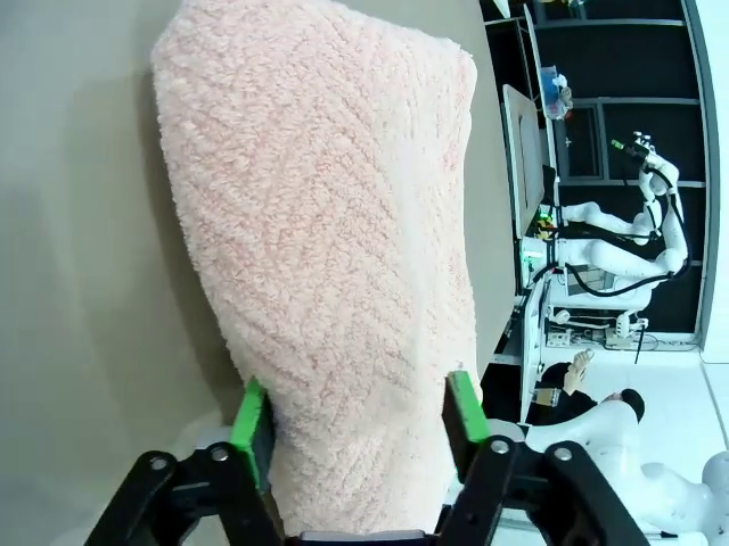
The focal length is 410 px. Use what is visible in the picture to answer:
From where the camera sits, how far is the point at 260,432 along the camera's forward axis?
12.0cm

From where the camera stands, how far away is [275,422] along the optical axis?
13.4 cm

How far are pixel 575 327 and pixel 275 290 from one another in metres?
4.441

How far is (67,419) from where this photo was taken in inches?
3.91

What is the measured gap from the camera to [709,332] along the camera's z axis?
10.856 ft

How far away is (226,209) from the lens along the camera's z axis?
0.116 m

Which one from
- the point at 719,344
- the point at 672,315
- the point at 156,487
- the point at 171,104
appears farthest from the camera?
the point at 672,315

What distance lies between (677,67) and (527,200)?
10.755ft

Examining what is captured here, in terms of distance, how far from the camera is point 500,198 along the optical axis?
630mm

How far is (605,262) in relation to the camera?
1.474 m

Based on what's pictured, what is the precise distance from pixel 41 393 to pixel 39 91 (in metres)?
0.090

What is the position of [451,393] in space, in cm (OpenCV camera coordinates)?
(3.0, 3.8, 13.4)

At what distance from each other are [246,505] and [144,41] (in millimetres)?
152

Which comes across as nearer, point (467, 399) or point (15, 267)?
point (15, 267)

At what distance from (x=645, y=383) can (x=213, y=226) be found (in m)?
4.472

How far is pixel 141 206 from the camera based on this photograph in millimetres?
125

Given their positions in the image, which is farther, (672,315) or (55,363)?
(672,315)

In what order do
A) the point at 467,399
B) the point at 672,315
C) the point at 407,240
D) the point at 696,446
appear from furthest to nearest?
the point at 672,315, the point at 696,446, the point at 407,240, the point at 467,399

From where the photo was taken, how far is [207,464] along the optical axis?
0.097 metres

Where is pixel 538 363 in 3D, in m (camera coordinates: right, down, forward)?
(0.894, 0.430, 1.965)

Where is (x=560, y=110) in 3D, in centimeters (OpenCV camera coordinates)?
(171.5, -147.0, 311.2)

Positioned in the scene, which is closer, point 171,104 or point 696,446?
point 171,104

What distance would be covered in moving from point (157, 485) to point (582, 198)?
14.595 feet
